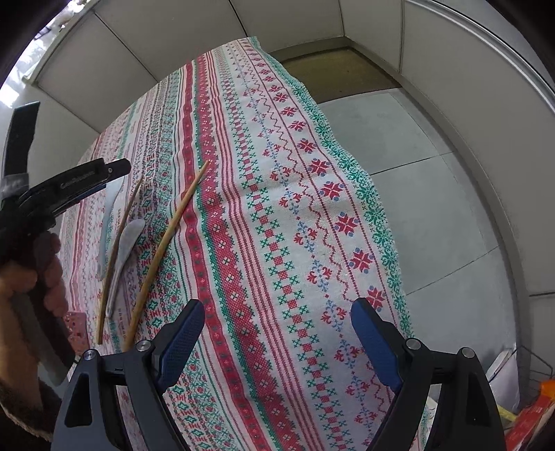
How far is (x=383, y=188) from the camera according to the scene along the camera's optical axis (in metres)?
0.463

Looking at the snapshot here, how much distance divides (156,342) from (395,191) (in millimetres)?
533

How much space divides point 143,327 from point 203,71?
0.410 m

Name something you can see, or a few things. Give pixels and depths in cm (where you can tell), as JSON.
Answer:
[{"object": "grey floor", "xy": [433, 180], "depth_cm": 42.9}, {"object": "held paddle", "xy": [109, 215]}]

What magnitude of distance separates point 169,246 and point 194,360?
108 mm

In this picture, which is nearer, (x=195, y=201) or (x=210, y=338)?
(x=210, y=338)

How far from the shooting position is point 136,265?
0.197 metres

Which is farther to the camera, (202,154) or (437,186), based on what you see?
(437,186)

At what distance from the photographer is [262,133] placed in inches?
7.64

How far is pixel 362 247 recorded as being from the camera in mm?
143

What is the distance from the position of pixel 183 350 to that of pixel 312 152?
0.566 feet

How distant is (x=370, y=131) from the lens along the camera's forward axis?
506 millimetres

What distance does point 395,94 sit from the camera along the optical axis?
51.6cm

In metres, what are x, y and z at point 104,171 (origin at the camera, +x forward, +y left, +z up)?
(0.123, 0.143, 0.059)

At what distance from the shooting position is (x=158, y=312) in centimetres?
17.7

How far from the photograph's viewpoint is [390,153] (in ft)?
1.565

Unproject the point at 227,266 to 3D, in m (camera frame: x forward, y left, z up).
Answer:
(0.168, 0.042, -0.019)

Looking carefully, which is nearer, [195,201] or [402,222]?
[195,201]
